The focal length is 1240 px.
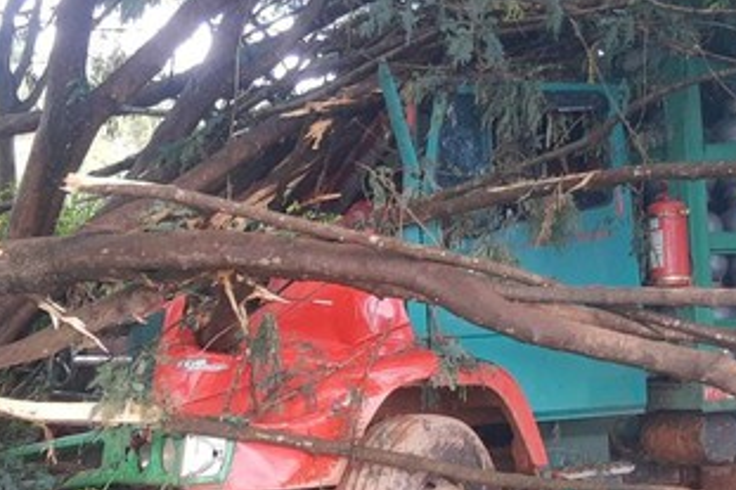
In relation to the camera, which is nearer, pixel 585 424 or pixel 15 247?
pixel 15 247

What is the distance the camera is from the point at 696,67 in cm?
547

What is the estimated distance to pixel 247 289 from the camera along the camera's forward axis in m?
4.00

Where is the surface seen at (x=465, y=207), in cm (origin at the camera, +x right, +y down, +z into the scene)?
(36, -14, 453)

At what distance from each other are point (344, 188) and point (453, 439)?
134 cm

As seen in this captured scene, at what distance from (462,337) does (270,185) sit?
103cm

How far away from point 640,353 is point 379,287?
79cm

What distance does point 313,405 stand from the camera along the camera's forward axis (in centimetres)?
429

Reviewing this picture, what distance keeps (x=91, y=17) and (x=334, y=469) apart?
1.97m

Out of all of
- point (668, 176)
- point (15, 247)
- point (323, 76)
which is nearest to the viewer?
point (15, 247)

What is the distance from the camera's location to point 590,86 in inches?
209

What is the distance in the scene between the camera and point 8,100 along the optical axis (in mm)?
7762

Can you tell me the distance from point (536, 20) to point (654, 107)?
725mm

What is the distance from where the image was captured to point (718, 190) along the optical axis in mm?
5670

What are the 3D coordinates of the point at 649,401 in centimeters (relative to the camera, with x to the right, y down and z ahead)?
(131, 73, 569)

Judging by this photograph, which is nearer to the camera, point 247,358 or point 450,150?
point 247,358

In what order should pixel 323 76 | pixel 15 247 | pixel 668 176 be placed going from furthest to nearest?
pixel 323 76 > pixel 668 176 > pixel 15 247

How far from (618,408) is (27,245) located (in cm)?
279

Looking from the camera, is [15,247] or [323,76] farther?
[323,76]

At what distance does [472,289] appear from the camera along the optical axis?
3596 millimetres

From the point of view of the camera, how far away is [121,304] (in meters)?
3.84

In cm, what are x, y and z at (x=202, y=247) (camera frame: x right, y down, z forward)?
(-47, 1, 359)

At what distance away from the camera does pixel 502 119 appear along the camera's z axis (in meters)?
5.05
